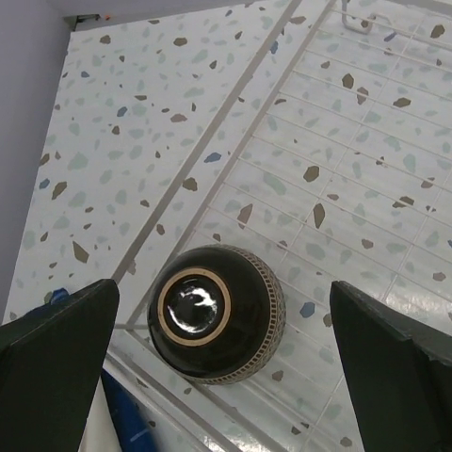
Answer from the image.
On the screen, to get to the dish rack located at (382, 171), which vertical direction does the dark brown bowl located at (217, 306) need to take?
up

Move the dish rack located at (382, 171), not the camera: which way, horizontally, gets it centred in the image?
left

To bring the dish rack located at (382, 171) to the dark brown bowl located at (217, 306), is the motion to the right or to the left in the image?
left

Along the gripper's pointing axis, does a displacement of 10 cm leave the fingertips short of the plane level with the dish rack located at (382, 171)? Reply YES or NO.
YES

